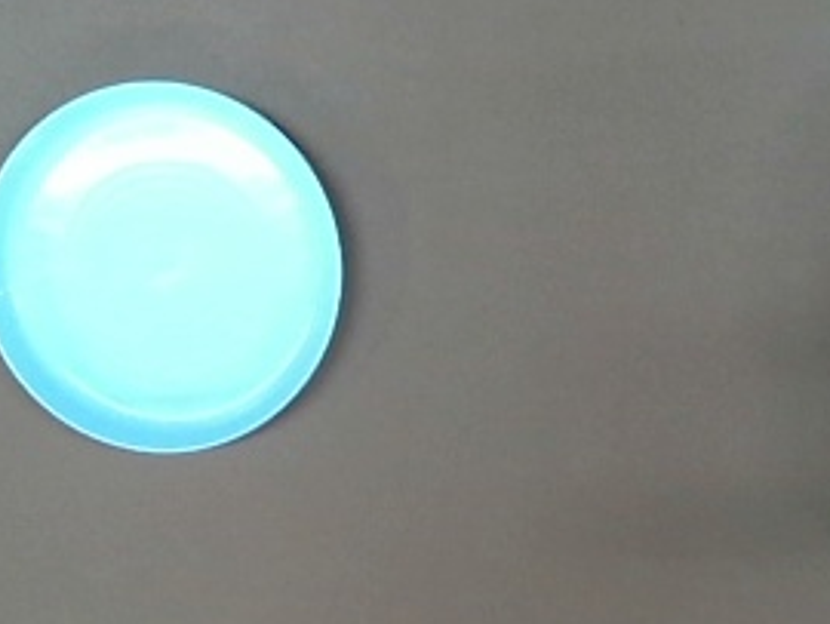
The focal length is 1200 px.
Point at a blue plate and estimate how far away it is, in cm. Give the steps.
Position in the image: (158, 241)
Edges: (159, 84), (159, 450)
Size in pixels = 450 − 84 = 366 px
Real size ≈ 18.2 cm
Depth = focal length × real size / size in pixels = 1200 × 18.2 / 366 = 59.7 cm
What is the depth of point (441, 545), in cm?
63.0
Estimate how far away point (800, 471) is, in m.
0.615
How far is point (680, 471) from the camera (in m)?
0.617
